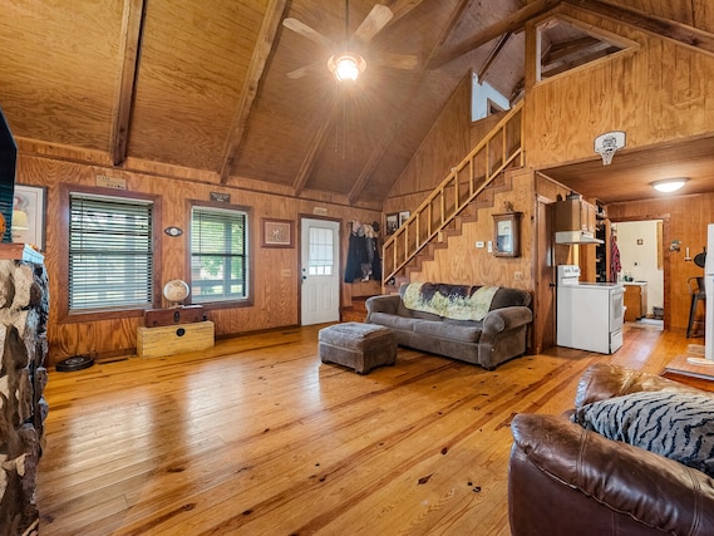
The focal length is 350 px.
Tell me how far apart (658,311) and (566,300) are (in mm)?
4356

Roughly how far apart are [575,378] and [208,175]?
5304mm

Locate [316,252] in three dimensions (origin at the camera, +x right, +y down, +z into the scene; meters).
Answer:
(-0.77, -0.29, 6.58)

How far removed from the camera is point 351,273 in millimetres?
6999

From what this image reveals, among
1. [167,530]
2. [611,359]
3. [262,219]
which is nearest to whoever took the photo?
[167,530]

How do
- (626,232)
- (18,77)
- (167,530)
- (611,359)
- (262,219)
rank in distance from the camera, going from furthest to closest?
(626,232), (262,219), (611,359), (18,77), (167,530)

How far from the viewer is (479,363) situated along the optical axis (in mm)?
3802

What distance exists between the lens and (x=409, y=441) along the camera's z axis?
2.24m

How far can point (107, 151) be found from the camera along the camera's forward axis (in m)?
4.29

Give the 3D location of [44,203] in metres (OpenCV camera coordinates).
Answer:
(-3.56, -0.73, 3.87)

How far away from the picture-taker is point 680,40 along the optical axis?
132 inches

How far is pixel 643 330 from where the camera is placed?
5859 millimetres

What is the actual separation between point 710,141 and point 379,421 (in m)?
4.08

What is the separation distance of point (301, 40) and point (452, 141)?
3.56 m

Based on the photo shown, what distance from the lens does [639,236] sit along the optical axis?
7.94m

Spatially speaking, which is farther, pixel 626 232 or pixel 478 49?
pixel 626 232

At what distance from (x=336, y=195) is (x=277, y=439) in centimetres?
535

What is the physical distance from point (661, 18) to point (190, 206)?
581cm

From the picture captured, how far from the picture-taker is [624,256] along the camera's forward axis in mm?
8119

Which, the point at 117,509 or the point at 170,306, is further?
the point at 170,306

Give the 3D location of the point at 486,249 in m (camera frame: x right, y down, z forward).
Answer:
(1.77, -0.26, 4.80)

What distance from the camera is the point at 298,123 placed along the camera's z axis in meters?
5.26

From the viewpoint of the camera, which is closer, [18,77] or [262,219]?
[18,77]
